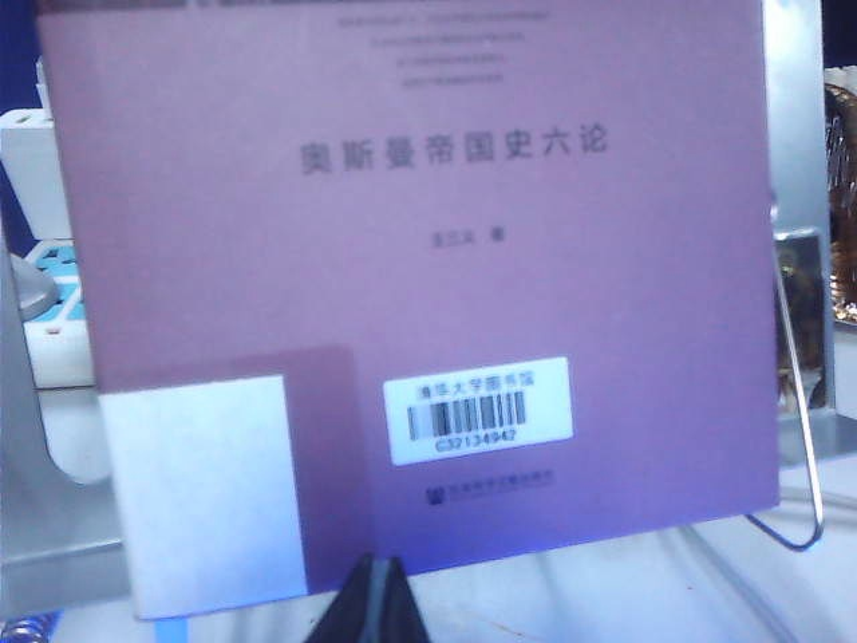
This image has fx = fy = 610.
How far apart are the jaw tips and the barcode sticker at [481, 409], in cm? 4.1 cm
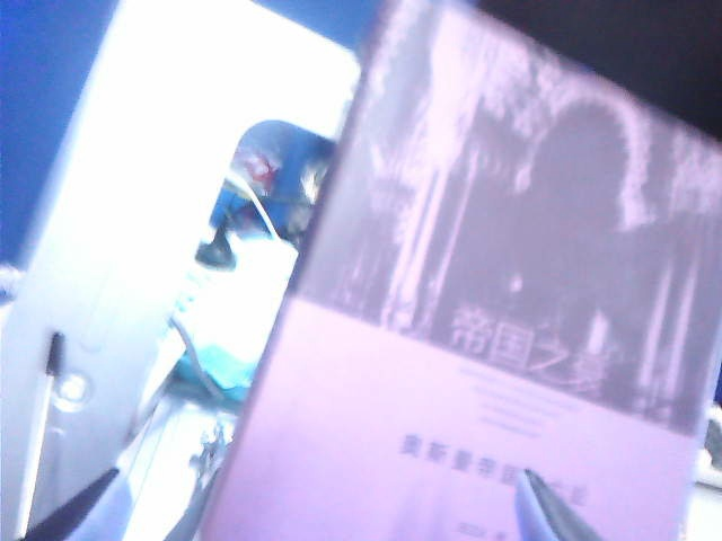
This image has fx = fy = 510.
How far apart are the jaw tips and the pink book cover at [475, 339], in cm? 7.4 cm
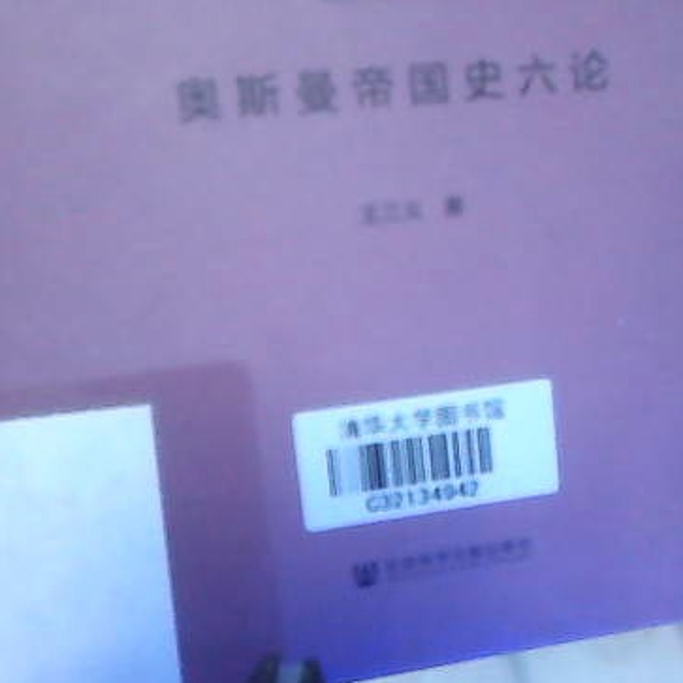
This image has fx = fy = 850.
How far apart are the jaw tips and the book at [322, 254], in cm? 5.6 cm
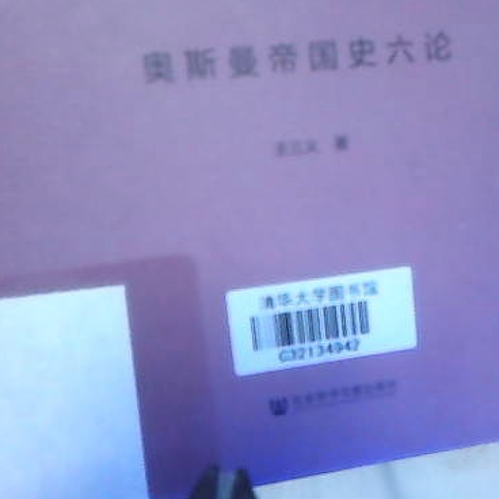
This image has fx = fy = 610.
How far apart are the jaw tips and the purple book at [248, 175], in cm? 5.7 cm
